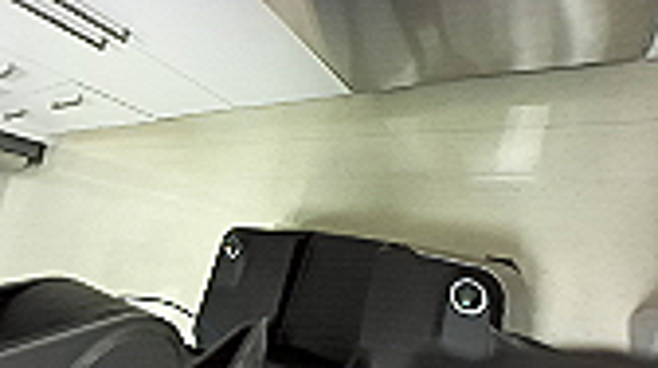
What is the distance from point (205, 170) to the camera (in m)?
1.431

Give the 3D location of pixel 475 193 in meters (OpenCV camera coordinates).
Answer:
(0.367, 0.026, 0.879)

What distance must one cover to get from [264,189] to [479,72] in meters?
0.762

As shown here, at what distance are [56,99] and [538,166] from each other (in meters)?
1.789

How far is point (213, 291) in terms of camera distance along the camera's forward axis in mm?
850

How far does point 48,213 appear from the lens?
6.799 ft

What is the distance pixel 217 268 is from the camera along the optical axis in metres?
0.871

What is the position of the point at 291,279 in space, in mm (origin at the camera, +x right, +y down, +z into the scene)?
(-79, 211, 771)

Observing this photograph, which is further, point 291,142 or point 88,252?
point 88,252

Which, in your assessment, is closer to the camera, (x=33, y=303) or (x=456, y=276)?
(x=33, y=303)

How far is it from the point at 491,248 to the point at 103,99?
148.0 centimetres

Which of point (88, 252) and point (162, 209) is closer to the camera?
point (162, 209)

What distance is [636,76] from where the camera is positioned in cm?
77.4

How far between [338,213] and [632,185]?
0.688 meters

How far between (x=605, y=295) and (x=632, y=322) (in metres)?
0.060

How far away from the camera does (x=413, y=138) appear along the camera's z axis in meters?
0.997

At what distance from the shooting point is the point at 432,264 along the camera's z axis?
61.3cm

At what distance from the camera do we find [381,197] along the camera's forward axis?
1.000 meters

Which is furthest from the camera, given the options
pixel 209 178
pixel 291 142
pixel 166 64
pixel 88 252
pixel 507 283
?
pixel 88 252

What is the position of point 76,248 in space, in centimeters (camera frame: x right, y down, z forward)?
(-128.6, 33.5, 180.1)

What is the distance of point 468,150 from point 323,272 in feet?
1.595

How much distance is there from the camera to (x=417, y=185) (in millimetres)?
957

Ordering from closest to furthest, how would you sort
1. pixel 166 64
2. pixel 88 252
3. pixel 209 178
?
pixel 166 64 → pixel 209 178 → pixel 88 252
